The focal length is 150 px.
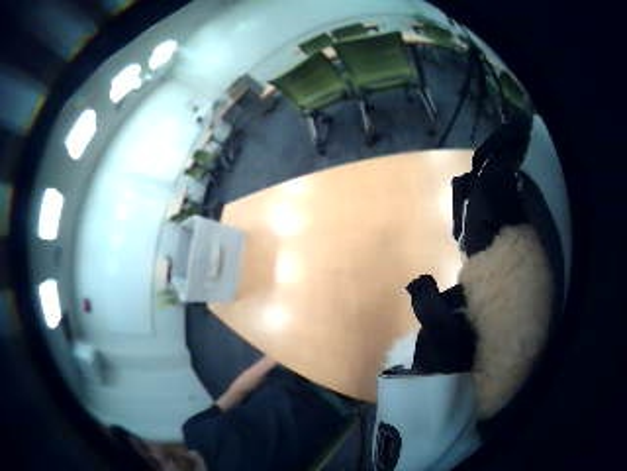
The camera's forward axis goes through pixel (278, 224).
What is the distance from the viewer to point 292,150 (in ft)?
5.615

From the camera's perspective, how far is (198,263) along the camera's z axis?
354 millimetres

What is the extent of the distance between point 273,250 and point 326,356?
0.876 ft

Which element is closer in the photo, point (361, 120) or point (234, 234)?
point (234, 234)

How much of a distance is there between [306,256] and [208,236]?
0.849 feet

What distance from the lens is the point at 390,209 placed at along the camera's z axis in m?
0.230

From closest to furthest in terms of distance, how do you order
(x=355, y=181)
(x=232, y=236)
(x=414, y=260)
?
(x=414, y=260)
(x=355, y=181)
(x=232, y=236)

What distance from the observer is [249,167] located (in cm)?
228.2

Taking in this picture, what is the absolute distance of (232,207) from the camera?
1.983 ft

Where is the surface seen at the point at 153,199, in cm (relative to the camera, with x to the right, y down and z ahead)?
(-241.1, -51.2, 237.6)

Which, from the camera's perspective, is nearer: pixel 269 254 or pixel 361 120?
pixel 269 254

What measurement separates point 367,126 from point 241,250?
123.7cm

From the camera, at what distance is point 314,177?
364 millimetres

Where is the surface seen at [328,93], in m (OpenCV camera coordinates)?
(0.360, -0.970, 0.847)

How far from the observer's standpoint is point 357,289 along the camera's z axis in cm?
23.2

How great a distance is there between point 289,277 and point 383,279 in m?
0.192

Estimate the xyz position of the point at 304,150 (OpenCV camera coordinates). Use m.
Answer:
(0.287, -0.840, 1.568)

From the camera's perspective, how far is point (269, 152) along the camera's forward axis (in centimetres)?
205.8

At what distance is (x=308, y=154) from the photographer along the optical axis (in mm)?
1511

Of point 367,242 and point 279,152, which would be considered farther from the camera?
point 279,152

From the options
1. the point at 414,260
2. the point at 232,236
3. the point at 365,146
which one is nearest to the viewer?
the point at 414,260

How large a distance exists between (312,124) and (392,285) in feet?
5.042

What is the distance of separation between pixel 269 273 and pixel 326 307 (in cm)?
16.3
